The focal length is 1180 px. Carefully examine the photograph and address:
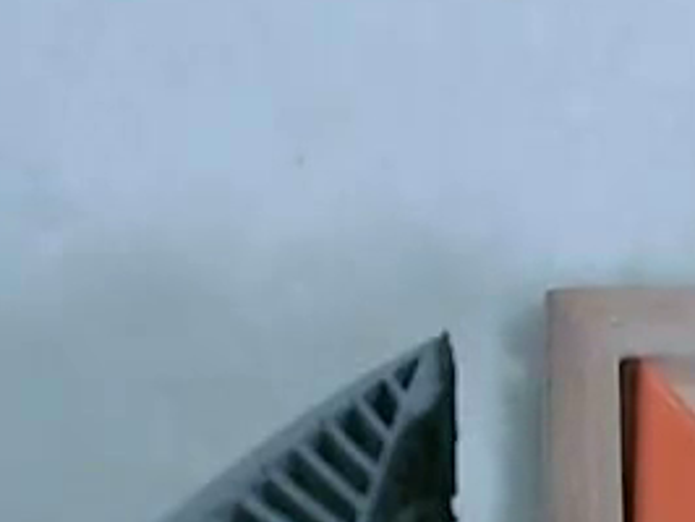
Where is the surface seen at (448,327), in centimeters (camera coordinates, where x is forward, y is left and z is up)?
(17.1, -1.4, -1.0)

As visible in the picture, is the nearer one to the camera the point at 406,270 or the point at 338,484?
the point at 338,484

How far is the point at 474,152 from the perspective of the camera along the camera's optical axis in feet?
0.577

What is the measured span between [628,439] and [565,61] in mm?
59

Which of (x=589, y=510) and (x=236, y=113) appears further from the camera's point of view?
(x=236, y=113)

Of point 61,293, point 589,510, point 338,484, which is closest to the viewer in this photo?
point 338,484

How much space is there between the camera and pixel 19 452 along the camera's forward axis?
0.173 metres

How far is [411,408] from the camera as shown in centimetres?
11.5

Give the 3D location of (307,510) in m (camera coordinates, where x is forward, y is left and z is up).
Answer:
(0.103, 0.003, -0.021)

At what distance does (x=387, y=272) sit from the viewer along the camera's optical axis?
0.173m

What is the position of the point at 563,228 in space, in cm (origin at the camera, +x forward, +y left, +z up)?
(17.2, -3.2, 0.5)

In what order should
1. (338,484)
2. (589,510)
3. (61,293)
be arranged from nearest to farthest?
(338,484) < (589,510) < (61,293)

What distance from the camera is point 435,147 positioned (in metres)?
0.177

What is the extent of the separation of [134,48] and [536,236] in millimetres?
67

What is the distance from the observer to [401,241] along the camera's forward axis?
174 millimetres

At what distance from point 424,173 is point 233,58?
34 millimetres

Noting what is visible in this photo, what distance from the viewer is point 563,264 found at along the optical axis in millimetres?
171

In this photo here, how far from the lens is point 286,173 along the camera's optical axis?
178 millimetres

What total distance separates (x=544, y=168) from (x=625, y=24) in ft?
0.088

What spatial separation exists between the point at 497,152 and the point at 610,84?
0.068 feet

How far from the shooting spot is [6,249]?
0.588 ft

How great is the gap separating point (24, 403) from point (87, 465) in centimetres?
1.3
